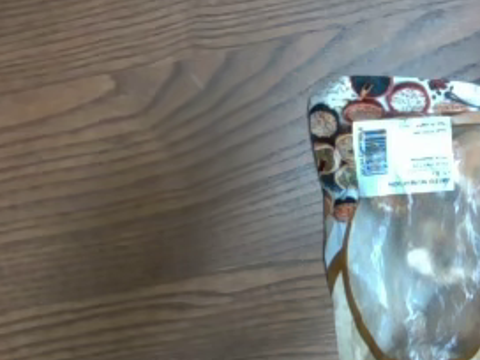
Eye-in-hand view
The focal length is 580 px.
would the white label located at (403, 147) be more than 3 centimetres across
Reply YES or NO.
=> YES.
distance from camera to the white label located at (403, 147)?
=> Its depth is about 286 millimetres.
